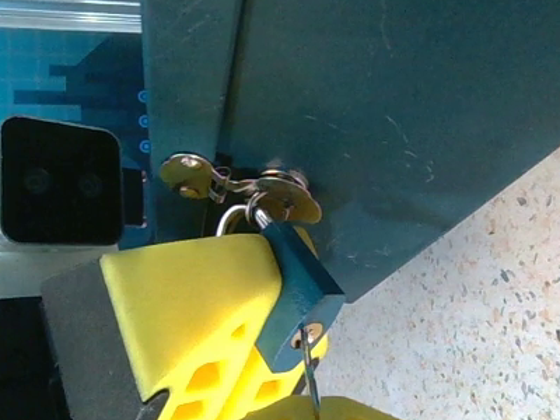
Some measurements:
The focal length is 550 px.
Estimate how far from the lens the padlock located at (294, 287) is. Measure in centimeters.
12.0 cm
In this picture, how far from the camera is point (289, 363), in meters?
0.129 m
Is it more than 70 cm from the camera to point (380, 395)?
no
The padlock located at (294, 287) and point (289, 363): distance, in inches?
0.8 in
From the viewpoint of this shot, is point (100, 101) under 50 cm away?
no
